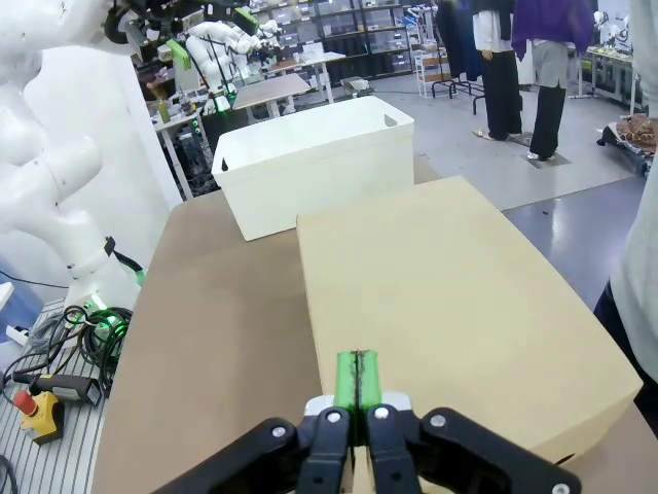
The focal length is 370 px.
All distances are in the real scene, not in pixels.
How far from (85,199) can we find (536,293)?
1.851m

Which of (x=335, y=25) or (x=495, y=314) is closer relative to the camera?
(x=495, y=314)

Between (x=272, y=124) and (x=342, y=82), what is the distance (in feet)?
16.534

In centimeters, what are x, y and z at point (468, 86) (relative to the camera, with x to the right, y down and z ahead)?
(190.9, -231.2, 448.1)

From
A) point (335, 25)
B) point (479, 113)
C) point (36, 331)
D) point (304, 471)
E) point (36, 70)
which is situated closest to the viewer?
point (304, 471)

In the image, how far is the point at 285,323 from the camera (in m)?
0.480

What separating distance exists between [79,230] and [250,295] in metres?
0.418

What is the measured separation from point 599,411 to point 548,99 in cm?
279.7

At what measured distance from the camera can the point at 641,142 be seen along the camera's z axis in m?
2.115

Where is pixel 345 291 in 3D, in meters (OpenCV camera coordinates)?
(0.015, 0.031, 0.322)

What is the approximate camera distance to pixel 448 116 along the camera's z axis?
3.974 metres

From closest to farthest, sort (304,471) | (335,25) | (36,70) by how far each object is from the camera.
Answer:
(304,471), (36,70), (335,25)

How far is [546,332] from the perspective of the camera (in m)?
0.238

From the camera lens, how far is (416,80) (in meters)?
5.459

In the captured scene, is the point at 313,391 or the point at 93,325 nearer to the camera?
the point at 313,391

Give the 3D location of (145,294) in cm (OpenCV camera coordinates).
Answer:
(-32.2, 6.7, 59.9)

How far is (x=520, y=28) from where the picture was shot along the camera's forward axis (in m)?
2.015

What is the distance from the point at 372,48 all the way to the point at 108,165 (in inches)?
203.99

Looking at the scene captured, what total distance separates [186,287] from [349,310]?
0.384 m

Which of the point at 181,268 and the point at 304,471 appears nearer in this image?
the point at 304,471

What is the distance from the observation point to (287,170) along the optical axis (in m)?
0.597

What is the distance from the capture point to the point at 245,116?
3.311 metres

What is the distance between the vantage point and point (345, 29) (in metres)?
5.221
